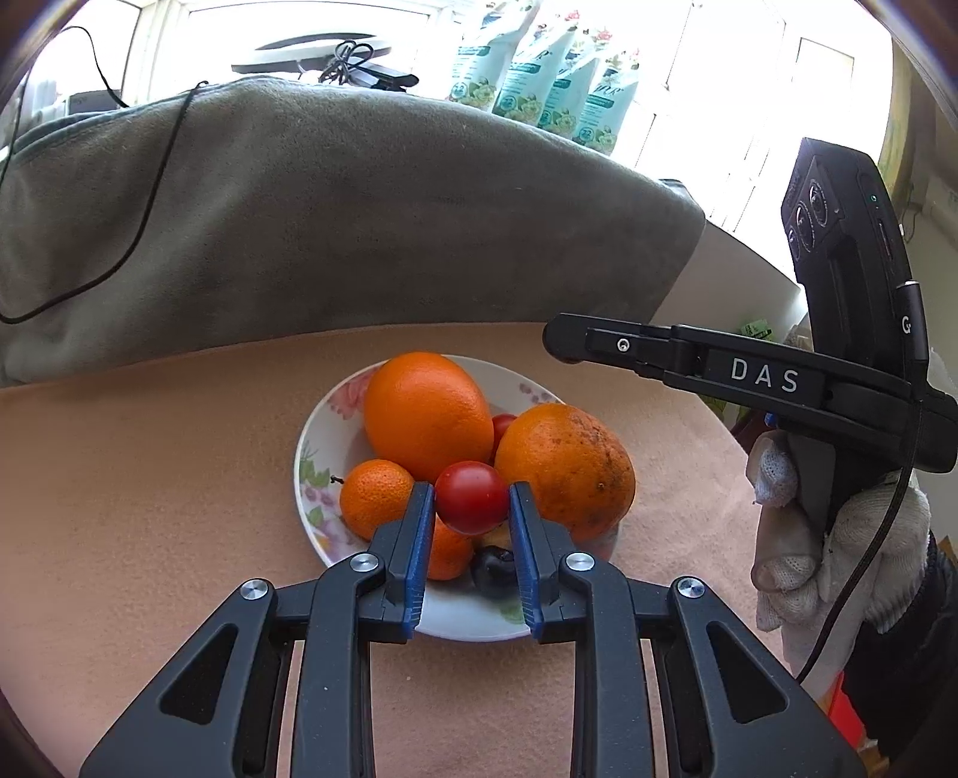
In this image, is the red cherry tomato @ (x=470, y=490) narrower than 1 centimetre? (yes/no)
No
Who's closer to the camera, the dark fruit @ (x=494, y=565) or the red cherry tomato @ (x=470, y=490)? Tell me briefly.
The red cherry tomato sits closer.
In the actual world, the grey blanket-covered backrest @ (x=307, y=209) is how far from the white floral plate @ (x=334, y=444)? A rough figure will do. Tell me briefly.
That's roughly 14 centimetres.
